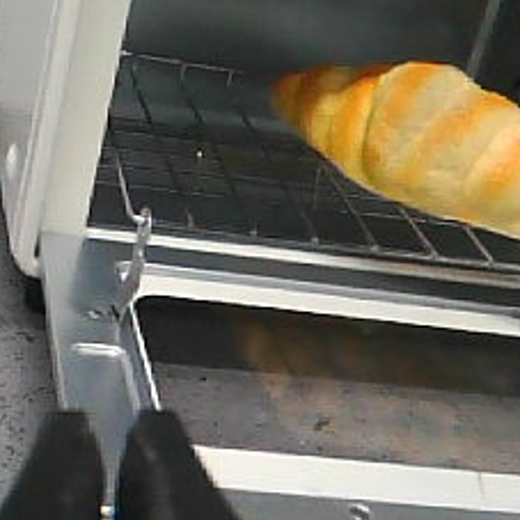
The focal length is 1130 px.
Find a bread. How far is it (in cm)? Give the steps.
Pixel: (413, 131)
Opposite edges: (439, 213), (481, 89)
Size in pixels = √((481 − 439)² + (213 − 89)²) = 131 px
Real size ≈ 5.3 cm
Depth = focal length × real size ÷ size in pixels = 1130 × 5.3 ÷ 131 = 45.7 cm
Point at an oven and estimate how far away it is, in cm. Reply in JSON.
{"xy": [473, 424], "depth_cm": 44.4}
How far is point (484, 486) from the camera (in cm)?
34.7
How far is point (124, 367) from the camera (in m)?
0.367
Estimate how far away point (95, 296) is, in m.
0.401
